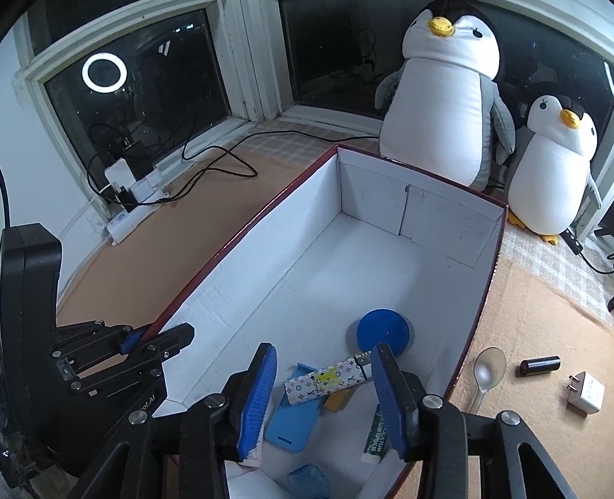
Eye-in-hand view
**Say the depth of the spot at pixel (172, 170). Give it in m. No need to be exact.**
Around 0.50 m.

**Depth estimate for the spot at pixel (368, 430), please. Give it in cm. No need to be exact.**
About 19 cm.

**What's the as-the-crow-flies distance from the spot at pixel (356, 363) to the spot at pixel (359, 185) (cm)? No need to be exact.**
Just about 20 cm.

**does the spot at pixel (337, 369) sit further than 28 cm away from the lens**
No.

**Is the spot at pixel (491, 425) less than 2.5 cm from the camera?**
No.

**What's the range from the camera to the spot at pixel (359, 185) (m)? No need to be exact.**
Roughly 0.30 m.

